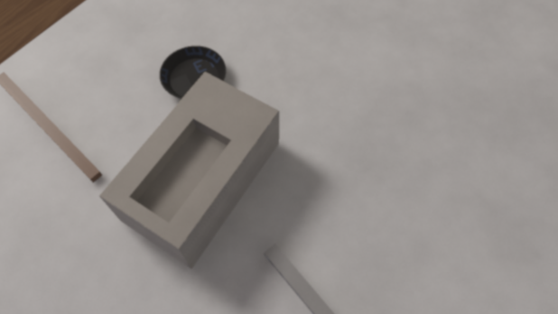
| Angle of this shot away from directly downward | 26° |
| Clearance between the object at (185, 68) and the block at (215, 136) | 0.5 cm |
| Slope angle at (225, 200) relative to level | 90° |
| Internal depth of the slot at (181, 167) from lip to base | 1.4 cm |
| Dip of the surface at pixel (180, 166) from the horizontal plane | 0° |
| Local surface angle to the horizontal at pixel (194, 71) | 0° |
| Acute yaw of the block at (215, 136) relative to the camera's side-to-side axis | 58° |
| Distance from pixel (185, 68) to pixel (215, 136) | 10.9 cm |
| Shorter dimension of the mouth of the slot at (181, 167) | 3.4 cm |
